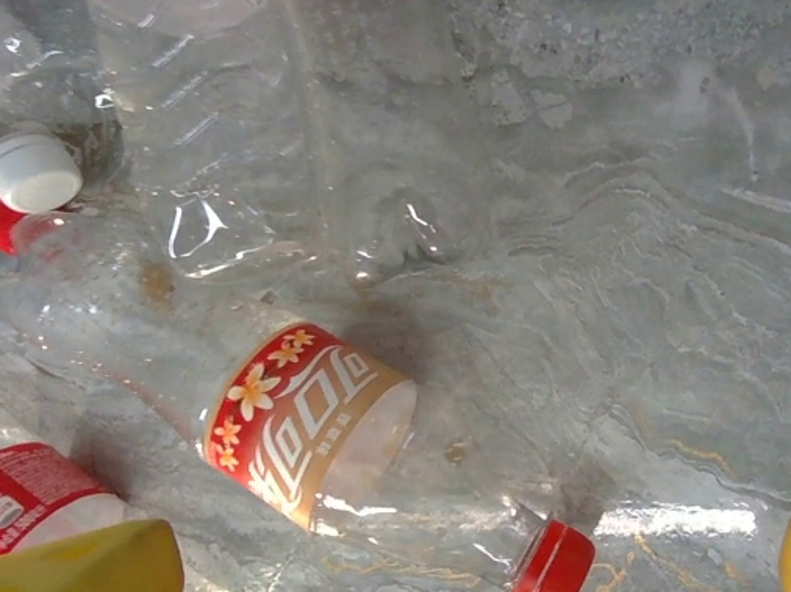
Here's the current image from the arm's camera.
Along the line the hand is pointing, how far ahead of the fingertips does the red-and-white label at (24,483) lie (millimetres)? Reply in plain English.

The red-and-white label at (24,483) lies ahead of the gripper tips, along the gripper axis, by 136 mm.

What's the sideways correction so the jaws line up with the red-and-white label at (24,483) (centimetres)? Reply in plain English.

The off-center distance of the red-and-white label at (24,483) from the gripper centerline is 19.5 cm left.

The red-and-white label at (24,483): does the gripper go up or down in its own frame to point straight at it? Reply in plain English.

For pointing at the red-and-white label at (24,483), the required vertical shift in the tool frame is down.

